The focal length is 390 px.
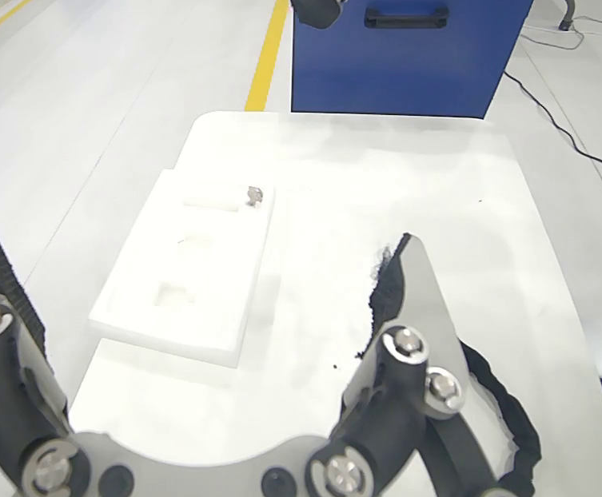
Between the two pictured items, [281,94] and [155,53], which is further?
[155,53]

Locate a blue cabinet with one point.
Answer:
(412,52)

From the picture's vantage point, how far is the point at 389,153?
0.741 metres

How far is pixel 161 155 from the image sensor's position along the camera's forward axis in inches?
63.33

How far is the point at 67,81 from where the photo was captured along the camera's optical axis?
195.9cm

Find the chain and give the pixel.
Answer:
[523, 427]

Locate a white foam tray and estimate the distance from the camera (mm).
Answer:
[253, 195], 614 mm

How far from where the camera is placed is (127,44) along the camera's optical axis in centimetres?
223.5

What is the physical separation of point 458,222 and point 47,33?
312.5 cm

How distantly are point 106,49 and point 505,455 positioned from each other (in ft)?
8.976

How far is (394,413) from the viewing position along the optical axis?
84 mm

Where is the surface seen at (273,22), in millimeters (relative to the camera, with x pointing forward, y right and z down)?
(2357, -150, -1437)

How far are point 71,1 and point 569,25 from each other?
3545 millimetres

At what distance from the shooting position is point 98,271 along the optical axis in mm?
1243

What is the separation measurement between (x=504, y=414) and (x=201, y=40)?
8.049 ft

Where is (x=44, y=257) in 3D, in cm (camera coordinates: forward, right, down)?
(125.6, -94.3, 4.5)

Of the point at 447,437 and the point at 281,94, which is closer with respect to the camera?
the point at 447,437

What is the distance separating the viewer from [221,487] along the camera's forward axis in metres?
0.065

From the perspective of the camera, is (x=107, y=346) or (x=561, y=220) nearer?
(x=107, y=346)

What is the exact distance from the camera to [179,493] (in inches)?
2.50
